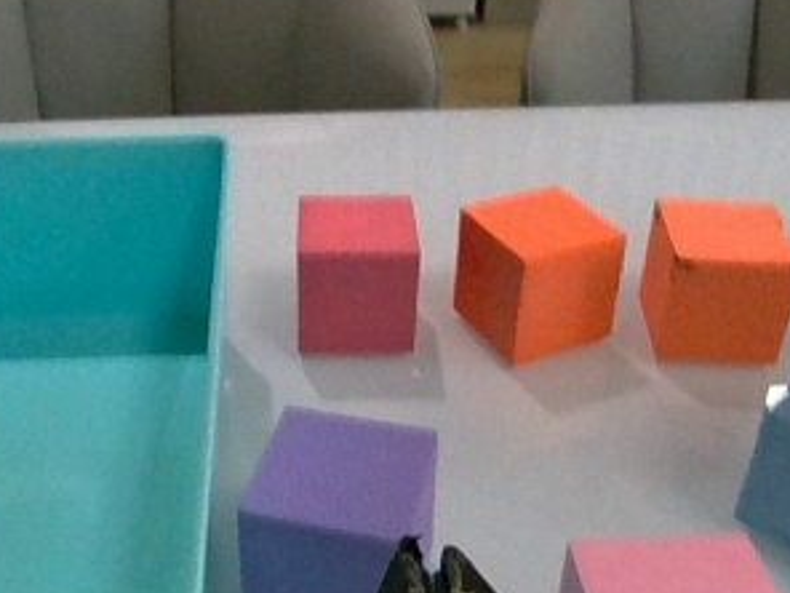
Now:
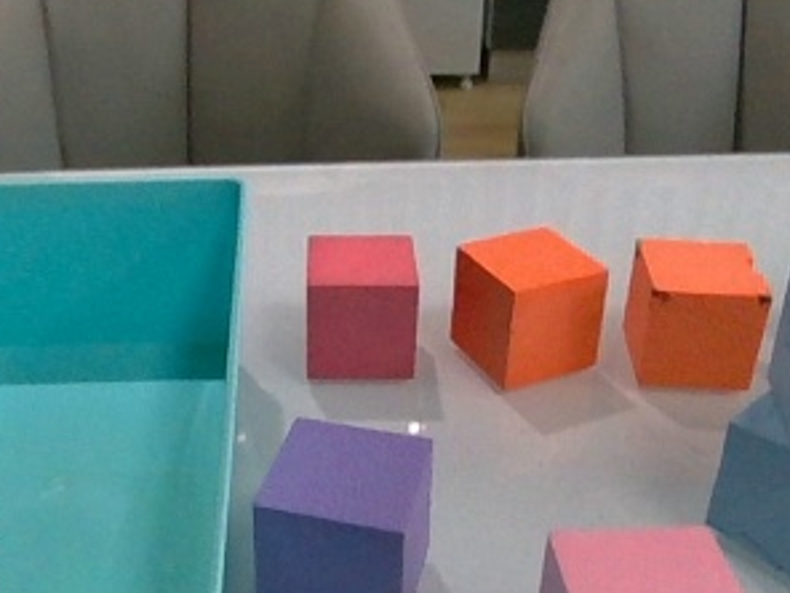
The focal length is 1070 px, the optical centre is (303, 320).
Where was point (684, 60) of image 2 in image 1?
[697, 0]
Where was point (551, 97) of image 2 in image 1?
[557, 40]
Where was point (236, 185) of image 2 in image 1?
[219, 142]
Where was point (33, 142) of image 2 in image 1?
[8, 90]
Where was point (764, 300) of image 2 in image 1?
out of view
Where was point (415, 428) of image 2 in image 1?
[417, 417]
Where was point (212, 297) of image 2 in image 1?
[194, 265]
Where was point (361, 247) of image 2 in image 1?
[356, 209]
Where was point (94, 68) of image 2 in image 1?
[72, 10]
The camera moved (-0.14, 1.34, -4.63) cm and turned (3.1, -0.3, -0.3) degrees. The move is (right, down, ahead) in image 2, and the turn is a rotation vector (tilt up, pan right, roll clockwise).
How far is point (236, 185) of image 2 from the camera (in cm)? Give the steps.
Same point in image 1: (219, 142)
Lens distortion: small
Corrected for the turn = (219, 142) rotated by (-3.1, 0.3, 0.3) degrees = (226, 201)
Shift in y = 201 − 185 = 16 px
Pixels from centre = 201 − 320 = -119 px
Depth = (focal length × move down − pixels from centre × move ahead) ÷ shift = (1070 × 1.34 − (-119) × (-4.63)) ÷ 16 = (1433.8 − 550.97) ÷ 16 = 882.83 ÷ 16 = 55.2 cm
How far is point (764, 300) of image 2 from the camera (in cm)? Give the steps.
Same point in image 1: out of view, so can't triangulate
Estimated depth ≈ 53.6 cm
